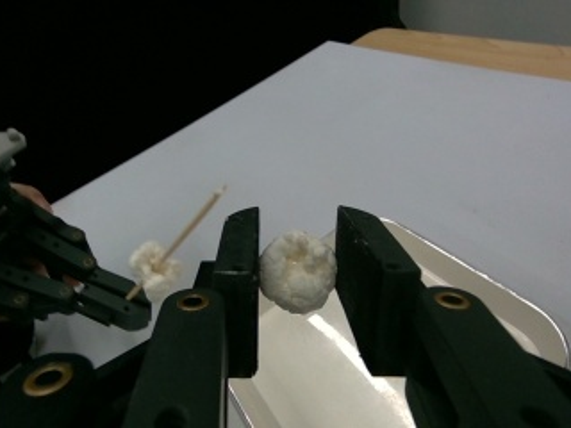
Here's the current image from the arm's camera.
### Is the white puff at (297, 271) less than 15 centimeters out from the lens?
yes

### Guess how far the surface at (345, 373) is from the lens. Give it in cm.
about 22.0 centimeters

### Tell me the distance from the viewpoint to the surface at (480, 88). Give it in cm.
about 38.3 centimeters

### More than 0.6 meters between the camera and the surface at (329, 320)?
no

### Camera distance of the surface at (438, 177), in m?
about 0.314 meters

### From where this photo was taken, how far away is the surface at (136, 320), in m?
about 0.216 meters

